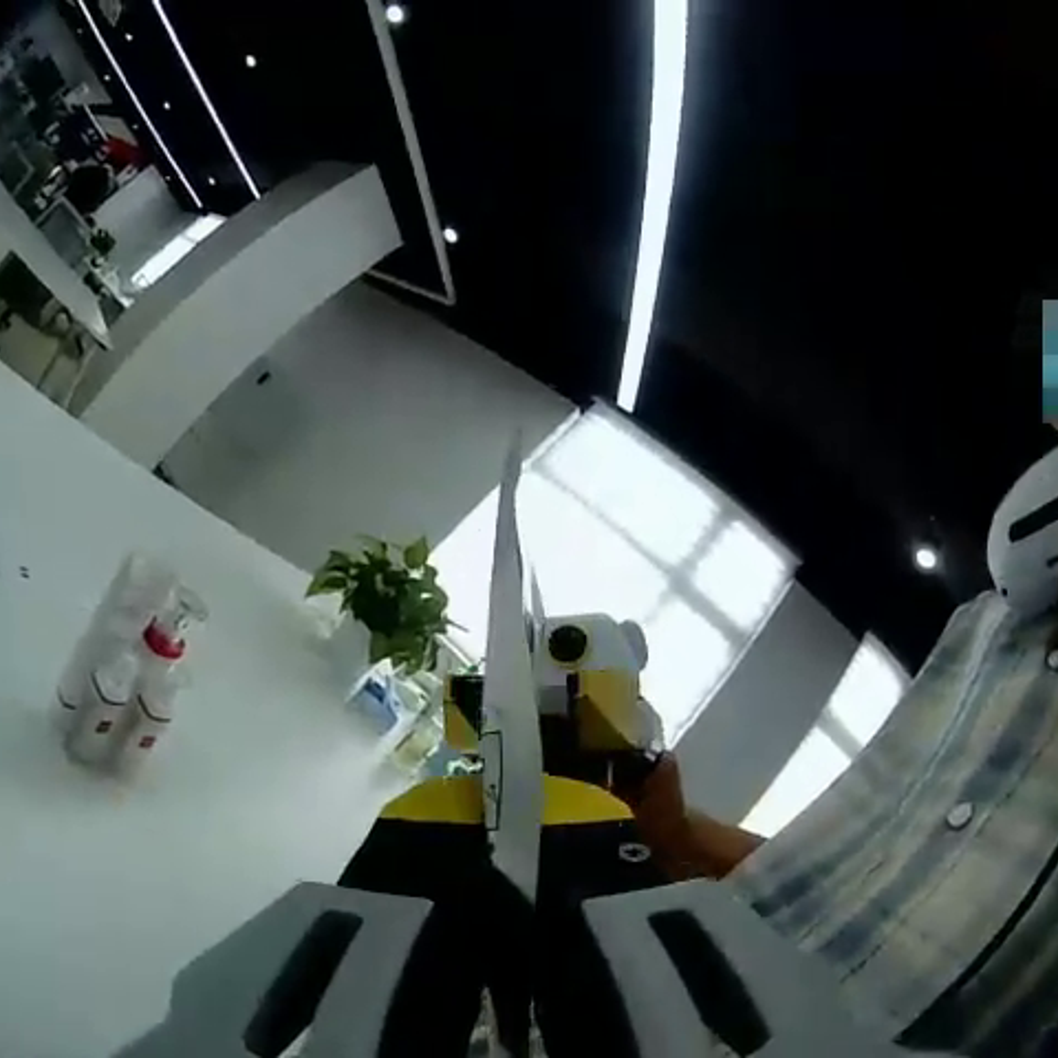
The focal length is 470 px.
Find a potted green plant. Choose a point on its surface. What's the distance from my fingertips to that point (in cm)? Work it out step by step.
Where the fingertips would meet: pixel (490, 737), depth ~ 12.4 cm
Potted green plant: pixel (386, 583), depth ~ 108.0 cm
Forward = object depth - fingertip depth = 108.0 - 12.4 = 95.6 cm
Right of the fingertips ~ -26.4 cm
Down from the fingertips ~ 0.8 cm
Distance = sqrt(forward**2 + right**2 + down**2) = sqrt(95.6**2 + (-26.4)**2 + 0.8**2) = 99.2 cm
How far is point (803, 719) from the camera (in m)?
2.237
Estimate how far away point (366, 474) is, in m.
2.861
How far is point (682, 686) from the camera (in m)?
2.390
